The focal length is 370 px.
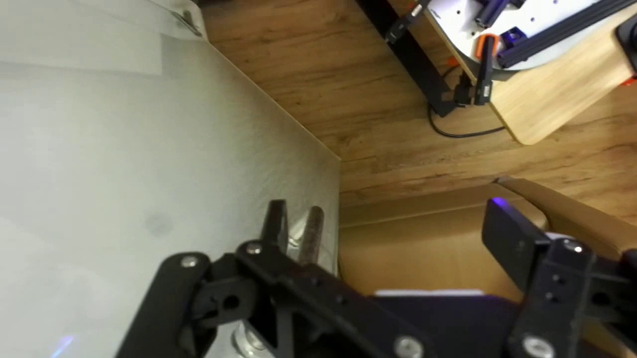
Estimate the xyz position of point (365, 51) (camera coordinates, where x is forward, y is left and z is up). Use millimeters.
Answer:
(1308, -157, 459)

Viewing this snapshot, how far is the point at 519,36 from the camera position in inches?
21.40

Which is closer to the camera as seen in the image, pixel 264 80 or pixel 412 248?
pixel 412 248

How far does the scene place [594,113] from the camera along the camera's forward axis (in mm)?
1312

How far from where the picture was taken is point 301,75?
4.399 ft

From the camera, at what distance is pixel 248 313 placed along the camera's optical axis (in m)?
0.116

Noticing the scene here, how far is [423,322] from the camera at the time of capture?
8.8 cm

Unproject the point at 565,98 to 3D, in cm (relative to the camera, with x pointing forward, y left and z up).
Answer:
(58.4, -39.0, 13.1)

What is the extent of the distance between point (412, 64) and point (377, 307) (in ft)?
4.142

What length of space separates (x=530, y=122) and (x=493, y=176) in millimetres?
845

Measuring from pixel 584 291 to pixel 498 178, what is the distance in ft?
4.662

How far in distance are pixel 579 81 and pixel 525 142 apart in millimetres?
121

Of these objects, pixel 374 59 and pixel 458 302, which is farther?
pixel 374 59

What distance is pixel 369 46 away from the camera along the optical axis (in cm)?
130.3

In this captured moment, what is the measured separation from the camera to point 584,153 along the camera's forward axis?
4.422ft

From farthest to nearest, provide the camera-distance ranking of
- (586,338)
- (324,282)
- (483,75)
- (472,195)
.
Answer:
1. (472,195)
2. (586,338)
3. (483,75)
4. (324,282)

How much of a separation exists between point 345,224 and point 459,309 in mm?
1078

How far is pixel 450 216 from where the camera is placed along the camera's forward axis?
1070 millimetres

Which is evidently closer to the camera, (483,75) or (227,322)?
(227,322)

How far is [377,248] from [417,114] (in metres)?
0.595

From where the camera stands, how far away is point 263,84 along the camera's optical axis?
135.9 centimetres

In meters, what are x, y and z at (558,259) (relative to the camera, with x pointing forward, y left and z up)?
(0.111, -0.072, -0.024)

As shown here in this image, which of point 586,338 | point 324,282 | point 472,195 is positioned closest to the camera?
point 324,282
